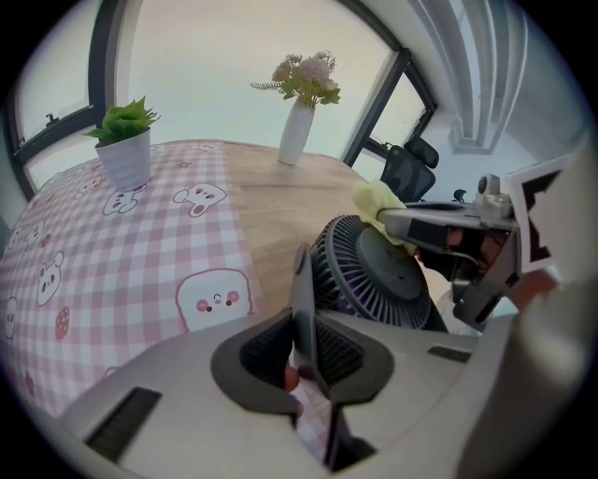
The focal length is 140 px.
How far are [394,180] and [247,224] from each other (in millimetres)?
1316

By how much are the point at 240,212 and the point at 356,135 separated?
1291 millimetres

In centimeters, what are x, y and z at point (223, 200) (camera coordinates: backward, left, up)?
(-22.2, 12.8, 6.7)

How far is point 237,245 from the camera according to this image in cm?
17.9

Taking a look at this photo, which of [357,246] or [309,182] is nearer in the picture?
[357,246]

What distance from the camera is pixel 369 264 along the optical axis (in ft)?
0.396

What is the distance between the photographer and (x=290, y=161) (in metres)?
0.402

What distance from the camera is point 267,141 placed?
32.39 inches

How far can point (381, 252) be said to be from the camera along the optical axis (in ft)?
0.443

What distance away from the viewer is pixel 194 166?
0.261 m

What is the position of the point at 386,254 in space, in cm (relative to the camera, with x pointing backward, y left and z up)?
(-13.5, -9.4, -1.6)

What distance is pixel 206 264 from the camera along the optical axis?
148mm

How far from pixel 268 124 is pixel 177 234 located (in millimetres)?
923

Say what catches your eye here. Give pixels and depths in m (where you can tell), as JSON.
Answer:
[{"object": "thin dark bracket", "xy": [302, 280]}, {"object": "fan", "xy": [374, 276], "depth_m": 0.117}]

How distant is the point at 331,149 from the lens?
1.061 metres

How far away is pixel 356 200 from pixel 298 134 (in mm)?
320

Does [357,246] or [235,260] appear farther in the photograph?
[235,260]

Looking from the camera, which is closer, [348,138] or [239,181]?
[239,181]
